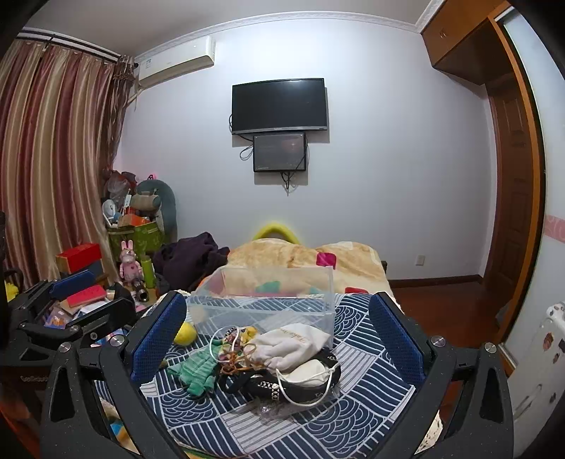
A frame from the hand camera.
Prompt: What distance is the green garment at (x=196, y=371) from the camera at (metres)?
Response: 0.25 m

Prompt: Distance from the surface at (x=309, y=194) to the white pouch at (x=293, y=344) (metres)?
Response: 1.48 m

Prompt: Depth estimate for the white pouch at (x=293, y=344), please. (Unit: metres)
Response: 0.25 m

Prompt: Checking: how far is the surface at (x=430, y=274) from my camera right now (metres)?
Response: 1.63 m

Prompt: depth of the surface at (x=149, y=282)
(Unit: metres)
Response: 1.04 m

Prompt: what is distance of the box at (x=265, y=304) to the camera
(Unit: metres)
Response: 0.45 m

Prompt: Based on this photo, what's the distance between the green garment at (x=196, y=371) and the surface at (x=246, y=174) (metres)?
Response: 1.58 m

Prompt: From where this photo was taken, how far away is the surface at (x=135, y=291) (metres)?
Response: 0.91 m

